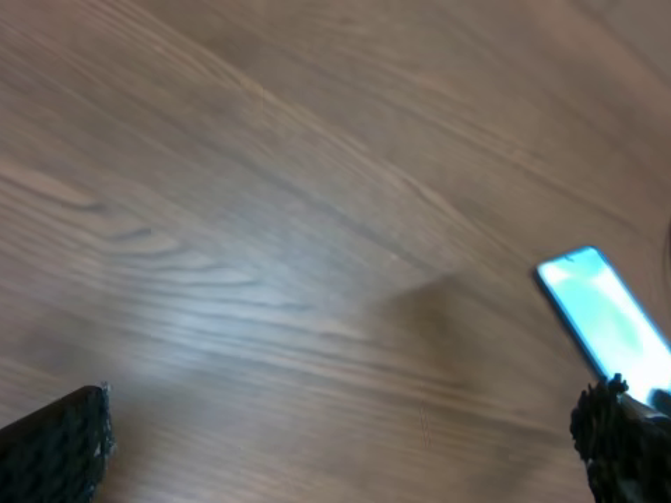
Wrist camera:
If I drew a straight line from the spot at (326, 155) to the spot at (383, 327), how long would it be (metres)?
0.167 metres
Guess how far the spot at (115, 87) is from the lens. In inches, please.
14.1 inches
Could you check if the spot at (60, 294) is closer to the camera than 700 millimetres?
yep
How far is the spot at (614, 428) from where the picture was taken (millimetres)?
82 millimetres
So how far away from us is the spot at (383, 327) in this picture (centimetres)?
41.6 centimetres
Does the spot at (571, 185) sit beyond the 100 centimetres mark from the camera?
nope
